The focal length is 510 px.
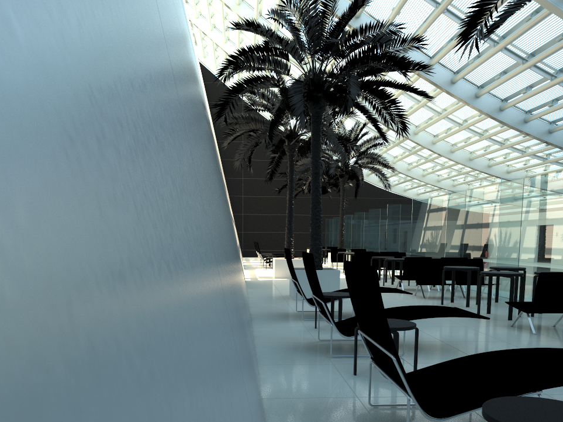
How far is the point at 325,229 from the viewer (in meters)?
33.9

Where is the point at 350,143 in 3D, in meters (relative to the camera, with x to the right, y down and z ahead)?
(2.36, -2.26, 18.16)

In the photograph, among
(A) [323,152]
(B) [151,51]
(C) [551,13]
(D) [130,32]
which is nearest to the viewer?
(D) [130,32]

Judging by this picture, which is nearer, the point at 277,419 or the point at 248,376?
the point at 248,376

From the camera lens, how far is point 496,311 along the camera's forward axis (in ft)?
30.5

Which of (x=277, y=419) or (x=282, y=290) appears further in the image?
(x=282, y=290)

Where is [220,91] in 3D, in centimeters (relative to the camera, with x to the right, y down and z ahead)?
(-415, -792, 3632)

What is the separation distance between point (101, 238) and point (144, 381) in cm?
13

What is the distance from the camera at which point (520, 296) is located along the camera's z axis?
28.6 feet

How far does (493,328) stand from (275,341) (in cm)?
344

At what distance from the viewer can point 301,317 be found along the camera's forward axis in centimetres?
843

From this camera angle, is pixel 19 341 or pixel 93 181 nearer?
pixel 19 341

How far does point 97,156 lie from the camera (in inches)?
18.9

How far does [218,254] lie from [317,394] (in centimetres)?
235

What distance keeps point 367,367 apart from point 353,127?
19166mm

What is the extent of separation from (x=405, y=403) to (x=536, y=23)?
481 inches

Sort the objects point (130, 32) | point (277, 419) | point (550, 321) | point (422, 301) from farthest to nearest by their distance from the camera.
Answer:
1. point (422, 301)
2. point (550, 321)
3. point (277, 419)
4. point (130, 32)

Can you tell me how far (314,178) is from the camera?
11.6 m

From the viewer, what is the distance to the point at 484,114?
1832 centimetres

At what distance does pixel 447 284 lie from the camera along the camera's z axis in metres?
11.5

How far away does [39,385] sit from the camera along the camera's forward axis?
235 mm

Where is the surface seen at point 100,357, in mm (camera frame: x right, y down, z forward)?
(-123, 98, 334)

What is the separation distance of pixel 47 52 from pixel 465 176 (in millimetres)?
30577
